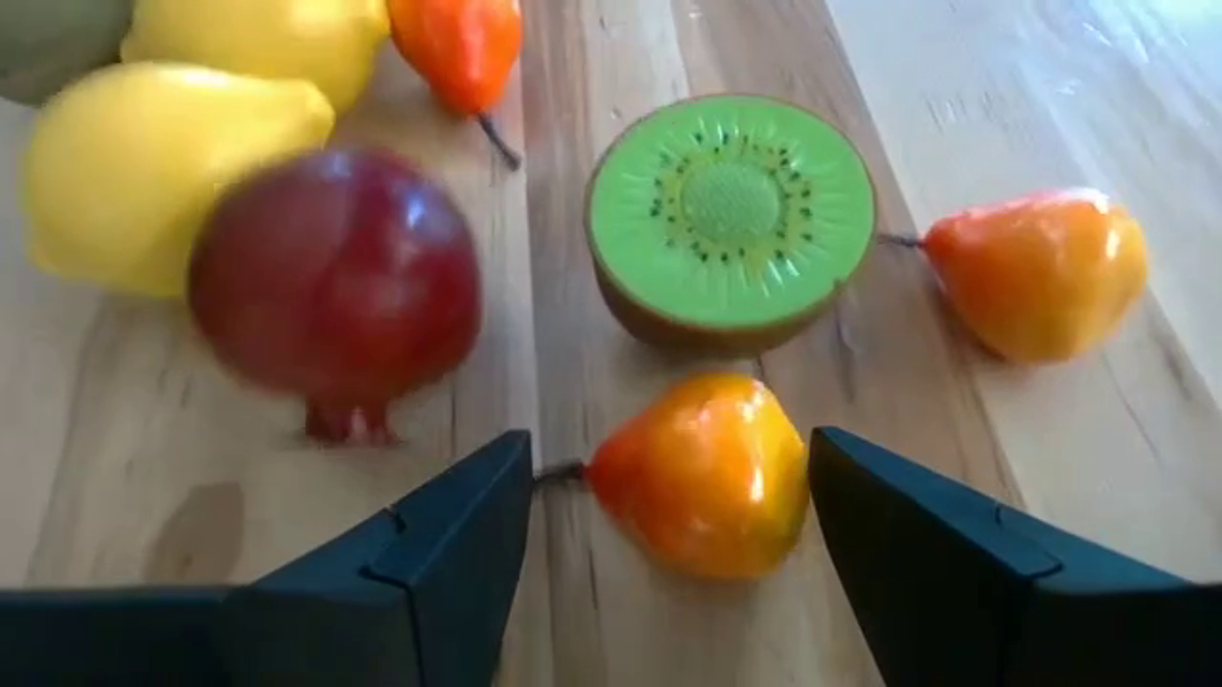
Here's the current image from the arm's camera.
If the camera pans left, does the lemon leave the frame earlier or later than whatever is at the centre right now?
Later.

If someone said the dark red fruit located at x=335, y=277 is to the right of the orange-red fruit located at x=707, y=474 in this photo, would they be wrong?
Yes.

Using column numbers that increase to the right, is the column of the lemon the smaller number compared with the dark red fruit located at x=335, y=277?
Yes.

